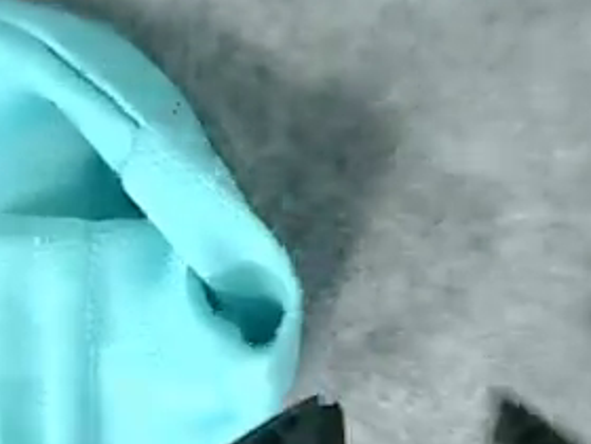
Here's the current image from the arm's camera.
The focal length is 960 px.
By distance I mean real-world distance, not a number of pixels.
Between pixel (193,265) and pixel (535,140), the distance is 6 centimeters.
The distance from the camera to pixel (577,58) is 14 centimeters.
Pixel (535,140) has a depth from the camera of 15 centimeters.
Measured from the camera, pixel (66,189) is 16 centimeters away.
The distance from the camera to pixel (51,149) is 15 centimeters.
